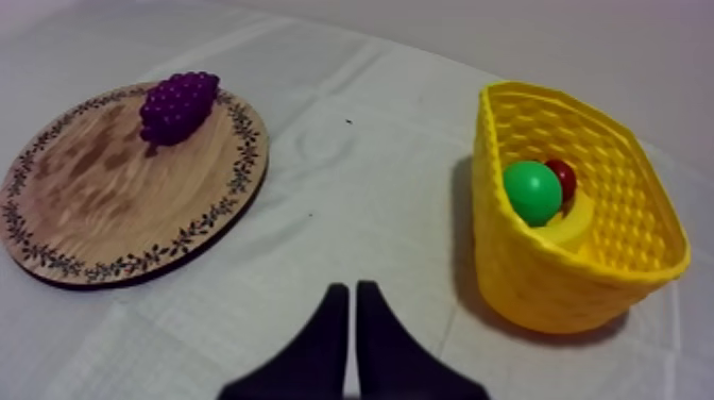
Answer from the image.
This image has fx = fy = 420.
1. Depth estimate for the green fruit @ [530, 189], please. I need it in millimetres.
343 mm.
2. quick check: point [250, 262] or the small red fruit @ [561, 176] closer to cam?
Point [250, 262].
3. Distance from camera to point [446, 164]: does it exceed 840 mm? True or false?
False.
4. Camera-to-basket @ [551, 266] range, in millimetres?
234 mm.
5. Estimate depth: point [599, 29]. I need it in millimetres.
510 mm.
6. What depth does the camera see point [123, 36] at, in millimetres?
577 mm.
